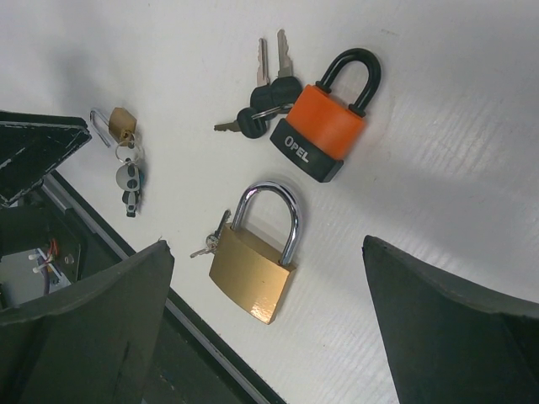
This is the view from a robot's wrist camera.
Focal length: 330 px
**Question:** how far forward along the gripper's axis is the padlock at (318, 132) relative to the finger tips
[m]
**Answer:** roughly 0.069 meters

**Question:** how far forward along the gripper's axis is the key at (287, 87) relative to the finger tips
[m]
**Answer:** roughly 0.110 meters

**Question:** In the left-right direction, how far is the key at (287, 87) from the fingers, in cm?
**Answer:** 1.2 centimeters to the right

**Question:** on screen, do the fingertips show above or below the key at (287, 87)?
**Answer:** below

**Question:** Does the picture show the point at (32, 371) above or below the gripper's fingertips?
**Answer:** below

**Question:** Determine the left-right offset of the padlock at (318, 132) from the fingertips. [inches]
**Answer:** 1.1 inches to the right

